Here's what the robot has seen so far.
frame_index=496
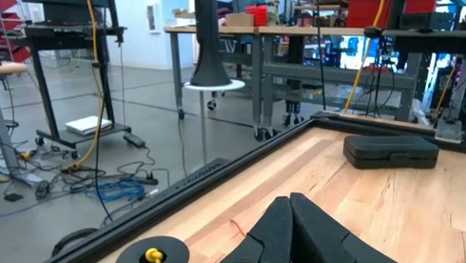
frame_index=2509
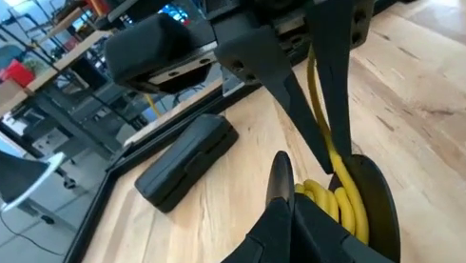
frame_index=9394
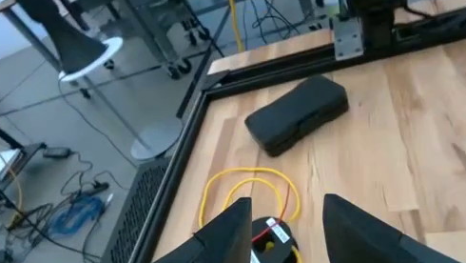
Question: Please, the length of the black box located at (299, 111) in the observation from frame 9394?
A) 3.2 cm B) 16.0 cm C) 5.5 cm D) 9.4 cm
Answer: B)

